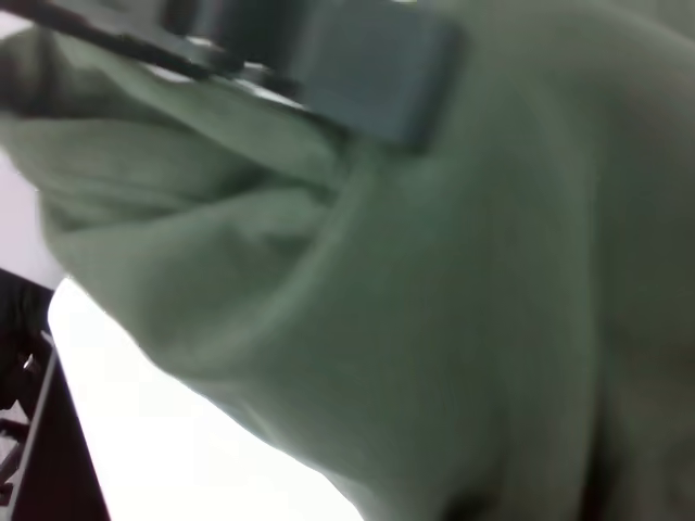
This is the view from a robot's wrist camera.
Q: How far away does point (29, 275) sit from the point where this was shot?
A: 61 cm
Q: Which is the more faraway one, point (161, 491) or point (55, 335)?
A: Point (55, 335)
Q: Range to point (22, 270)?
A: 60 cm
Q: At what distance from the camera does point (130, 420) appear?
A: 43 cm
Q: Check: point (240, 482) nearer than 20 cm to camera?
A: Nope
